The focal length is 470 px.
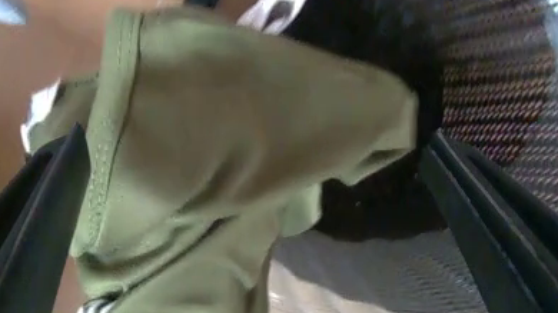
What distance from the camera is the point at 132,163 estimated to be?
14.4cm

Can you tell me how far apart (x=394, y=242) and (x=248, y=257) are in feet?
1.183

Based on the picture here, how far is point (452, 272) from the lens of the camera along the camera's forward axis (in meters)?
0.419

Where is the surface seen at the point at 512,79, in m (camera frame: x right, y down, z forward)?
(0.286, -0.095, 0.607)

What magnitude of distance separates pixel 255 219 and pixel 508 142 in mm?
507

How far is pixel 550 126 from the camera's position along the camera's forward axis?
1.821 ft

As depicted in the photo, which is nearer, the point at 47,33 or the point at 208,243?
the point at 208,243

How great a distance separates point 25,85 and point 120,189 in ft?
1.594

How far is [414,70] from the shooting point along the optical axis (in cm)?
67.3

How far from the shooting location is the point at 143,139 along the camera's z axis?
0.485 feet

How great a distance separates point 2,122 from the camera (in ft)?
1.770

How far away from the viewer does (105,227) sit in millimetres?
147

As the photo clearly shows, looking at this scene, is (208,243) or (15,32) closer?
(208,243)

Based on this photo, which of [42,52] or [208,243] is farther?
[42,52]

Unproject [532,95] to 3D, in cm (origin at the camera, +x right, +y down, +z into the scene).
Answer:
(29.9, -7.2, 58.7)

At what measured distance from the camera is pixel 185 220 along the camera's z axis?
14.6 cm

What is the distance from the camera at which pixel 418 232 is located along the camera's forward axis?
1.705 ft

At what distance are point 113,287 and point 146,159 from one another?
0.048 meters

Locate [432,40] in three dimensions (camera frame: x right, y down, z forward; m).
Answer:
(0.203, -0.154, 0.649)

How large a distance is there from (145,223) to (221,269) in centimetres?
3.3
